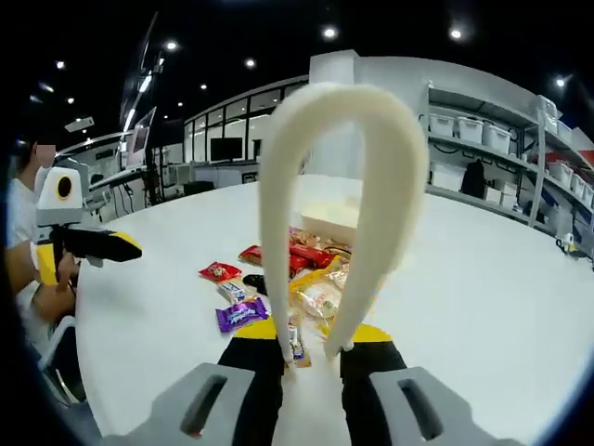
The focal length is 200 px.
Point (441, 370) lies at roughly 9.6 centimeters from the camera.
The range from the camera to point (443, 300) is 17.2 centimeters.
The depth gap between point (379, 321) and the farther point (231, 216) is 24.2 centimeters.
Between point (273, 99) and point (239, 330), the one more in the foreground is point (239, 330).
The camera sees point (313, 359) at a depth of 12.1 centimeters.
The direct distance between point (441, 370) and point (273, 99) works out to 433.7 centimeters.
